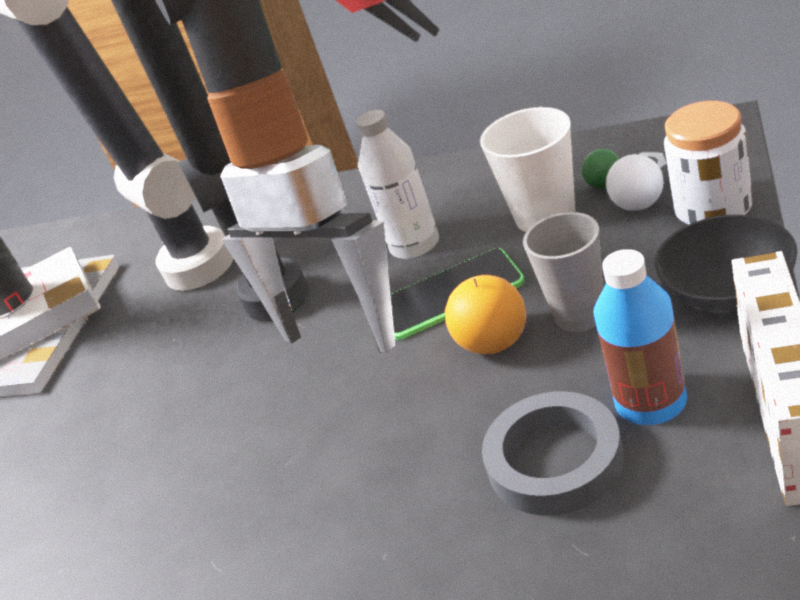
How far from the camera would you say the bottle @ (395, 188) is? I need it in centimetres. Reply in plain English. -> The depth is 103.6 centimeters.
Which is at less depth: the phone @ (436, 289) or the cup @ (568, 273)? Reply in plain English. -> That's the cup.
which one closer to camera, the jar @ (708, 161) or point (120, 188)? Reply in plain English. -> It's the jar @ (708, 161).
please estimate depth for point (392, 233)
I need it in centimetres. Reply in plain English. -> 107.4 centimeters, roughly.
